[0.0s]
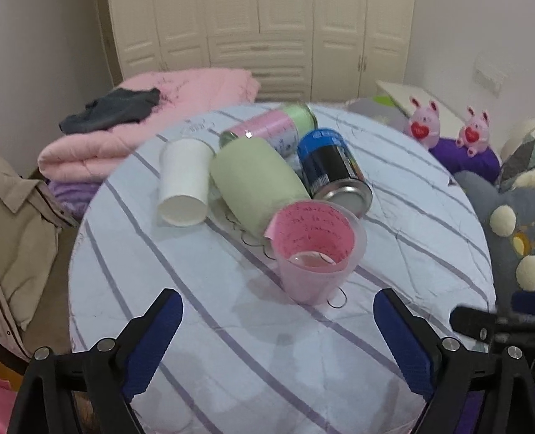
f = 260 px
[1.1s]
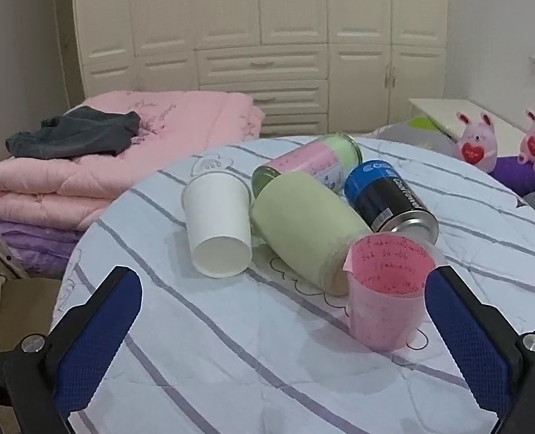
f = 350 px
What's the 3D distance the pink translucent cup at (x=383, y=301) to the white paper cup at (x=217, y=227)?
About 14.7 cm
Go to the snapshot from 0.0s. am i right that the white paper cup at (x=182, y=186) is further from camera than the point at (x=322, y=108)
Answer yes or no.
No
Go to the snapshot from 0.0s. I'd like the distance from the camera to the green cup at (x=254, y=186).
About 22.3 cm
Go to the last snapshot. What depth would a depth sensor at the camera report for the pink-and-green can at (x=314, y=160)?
About 36.8 cm
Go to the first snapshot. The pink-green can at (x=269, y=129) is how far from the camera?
About 30.2 cm
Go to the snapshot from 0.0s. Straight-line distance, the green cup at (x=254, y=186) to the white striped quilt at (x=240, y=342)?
About 13.0 cm
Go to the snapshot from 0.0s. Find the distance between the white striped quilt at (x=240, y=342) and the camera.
About 17.9 cm
